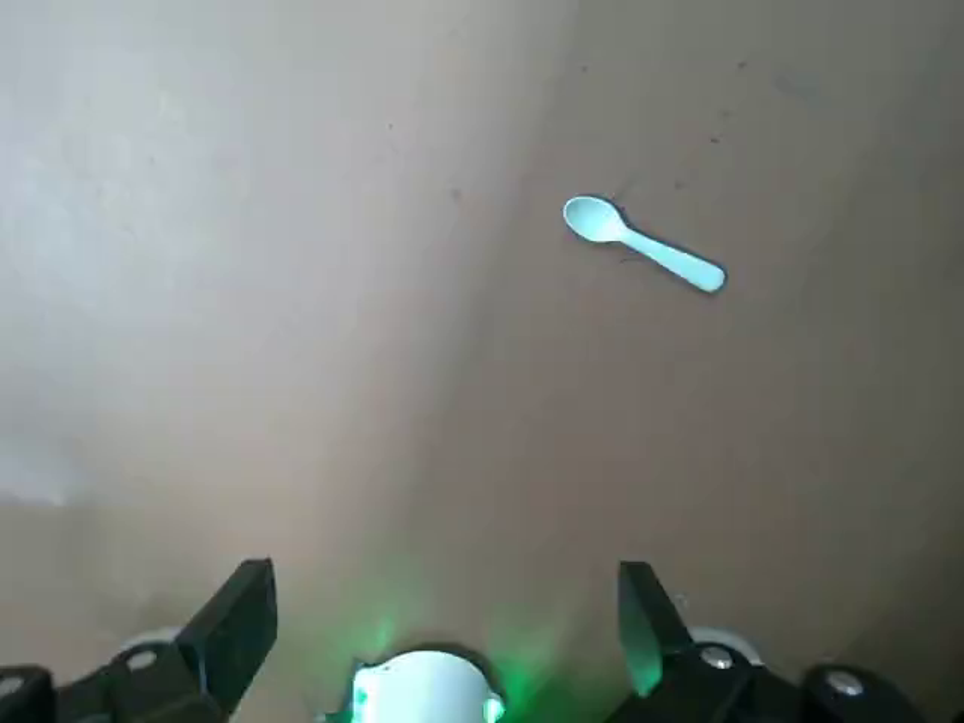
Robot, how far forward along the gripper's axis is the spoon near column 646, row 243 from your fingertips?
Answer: approx. 35.7 centimeters
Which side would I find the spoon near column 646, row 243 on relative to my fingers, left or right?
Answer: right
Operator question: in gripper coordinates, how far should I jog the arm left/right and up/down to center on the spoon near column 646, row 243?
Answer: 14.6 centimeters right, 11.7 centimeters up
